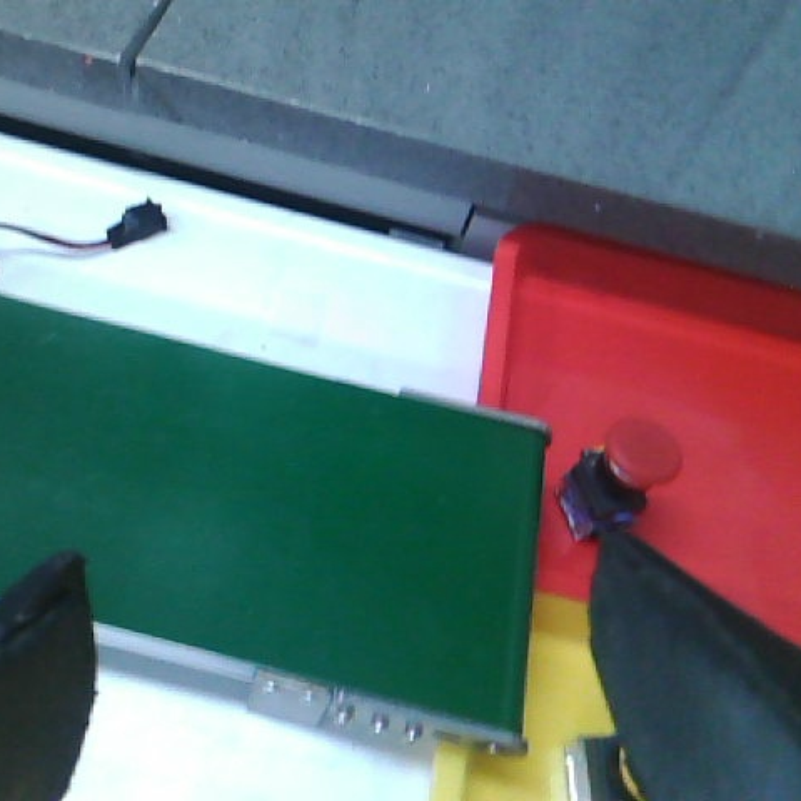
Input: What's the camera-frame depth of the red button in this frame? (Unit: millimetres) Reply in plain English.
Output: I'd estimate 397 millimeters.
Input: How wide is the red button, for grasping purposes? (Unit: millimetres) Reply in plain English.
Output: roughly 35 millimeters
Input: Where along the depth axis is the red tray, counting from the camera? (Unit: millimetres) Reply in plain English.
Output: Roughly 536 millimeters.
